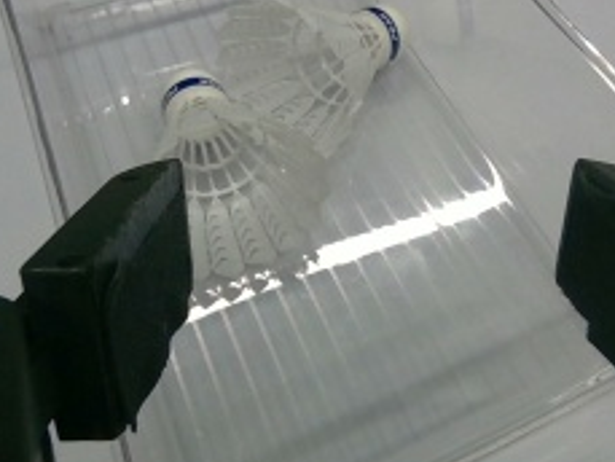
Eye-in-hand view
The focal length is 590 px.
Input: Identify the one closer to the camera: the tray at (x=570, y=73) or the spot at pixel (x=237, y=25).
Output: spot at pixel (x=237, y=25)
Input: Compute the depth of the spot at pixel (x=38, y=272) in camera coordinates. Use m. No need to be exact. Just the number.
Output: 0.07
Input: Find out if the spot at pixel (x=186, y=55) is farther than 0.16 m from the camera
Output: yes
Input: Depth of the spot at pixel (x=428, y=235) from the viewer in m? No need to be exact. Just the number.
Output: 0.22
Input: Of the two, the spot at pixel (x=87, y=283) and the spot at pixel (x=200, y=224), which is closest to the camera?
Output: spot at pixel (x=87, y=283)
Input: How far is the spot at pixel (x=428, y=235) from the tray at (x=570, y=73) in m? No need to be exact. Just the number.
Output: 0.12
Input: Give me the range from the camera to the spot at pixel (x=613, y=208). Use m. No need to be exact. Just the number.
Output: 0.09
